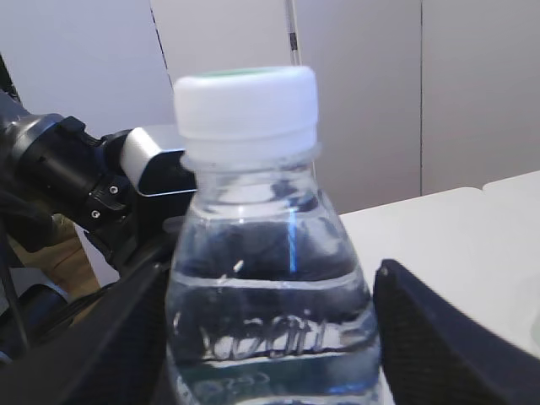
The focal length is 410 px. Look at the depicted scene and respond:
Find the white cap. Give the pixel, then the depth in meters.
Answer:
(246, 103), 0.094 meters

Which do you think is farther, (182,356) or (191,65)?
(191,65)

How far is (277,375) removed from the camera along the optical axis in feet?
0.306

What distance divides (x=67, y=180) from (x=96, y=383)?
0.939ft

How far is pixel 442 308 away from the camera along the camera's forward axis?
0.296 ft

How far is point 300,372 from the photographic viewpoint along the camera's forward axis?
9.3 cm

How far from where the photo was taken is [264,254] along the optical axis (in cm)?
9.4

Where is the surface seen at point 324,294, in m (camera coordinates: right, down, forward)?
(0.012, 0.024, 0.094)

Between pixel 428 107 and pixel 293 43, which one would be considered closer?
pixel 293 43

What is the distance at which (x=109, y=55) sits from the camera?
1.217m

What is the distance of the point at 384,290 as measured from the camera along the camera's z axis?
0.106m

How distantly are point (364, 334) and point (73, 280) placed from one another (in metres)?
2.451

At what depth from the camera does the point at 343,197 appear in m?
1.451

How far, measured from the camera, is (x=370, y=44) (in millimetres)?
1250

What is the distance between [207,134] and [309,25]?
115.6 cm

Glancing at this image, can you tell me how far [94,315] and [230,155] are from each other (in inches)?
1.76

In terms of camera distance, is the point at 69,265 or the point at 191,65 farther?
the point at 69,265

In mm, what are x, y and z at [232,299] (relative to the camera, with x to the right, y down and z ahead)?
(-9, 25, 94)
